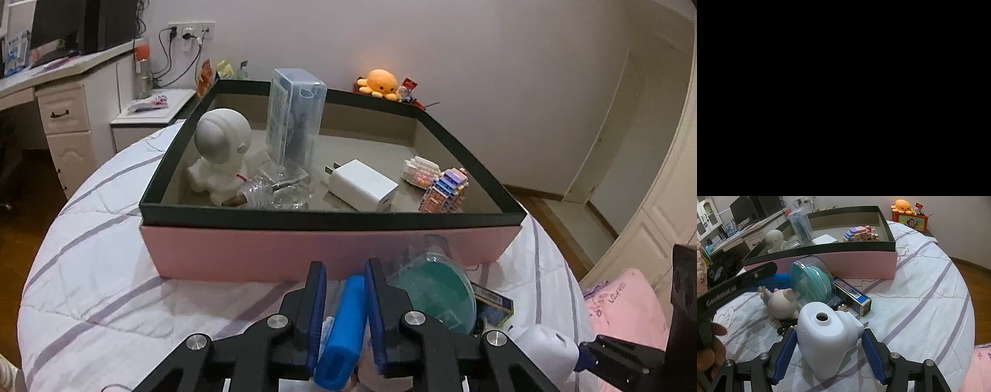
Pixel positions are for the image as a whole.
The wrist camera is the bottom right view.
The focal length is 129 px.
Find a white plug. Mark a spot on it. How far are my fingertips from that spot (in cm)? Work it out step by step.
Where the fingertips would meet: pixel (829, 334), depth ≈ 12.9 cm
White plug: pixel (826, 337), depth ≈ 7.6 cm
Ahead = object depth − fingertip depth = 7.6 − 12.9 = -5.3 cm
Right of the fingertips ≈ -0.3 cm
Down from the fingertips ≈ -1.3 cm
Total distance = √(ahead² + right² + down²) = √((-5.3)² + (-0.3)² + (-1.3)²) = 5.5 cm
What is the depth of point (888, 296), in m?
0.149
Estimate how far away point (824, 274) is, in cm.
15.4
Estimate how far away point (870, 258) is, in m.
0.150
